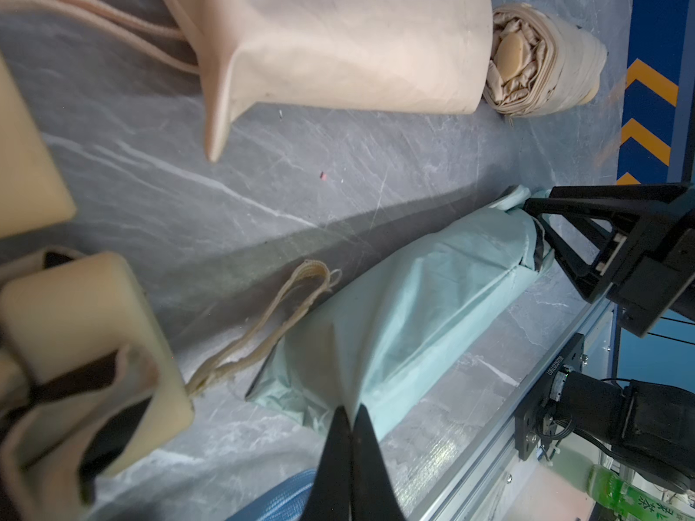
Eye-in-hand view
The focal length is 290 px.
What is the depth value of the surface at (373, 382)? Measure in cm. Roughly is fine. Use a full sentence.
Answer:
The distance between the lens and the surface at (373, 382) is 10 cm.
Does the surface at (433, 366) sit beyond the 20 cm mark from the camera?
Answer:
no
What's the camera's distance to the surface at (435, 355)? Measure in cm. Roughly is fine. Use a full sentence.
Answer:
The surface at (435, 355) appears at a camera distance of 12 cm.
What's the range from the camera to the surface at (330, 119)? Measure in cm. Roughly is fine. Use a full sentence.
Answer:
The surface at (330, 119) sits 14 cm from the camera.
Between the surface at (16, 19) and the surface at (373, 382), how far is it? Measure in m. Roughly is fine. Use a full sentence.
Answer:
The segment joining the surface at (373, 382) and the surface at (16, 19) has a length of 0.14 m.
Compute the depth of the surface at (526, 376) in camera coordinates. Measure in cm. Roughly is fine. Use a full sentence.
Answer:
In camera coordinates, the surface at (526, 376) has a depth of 33 cm.
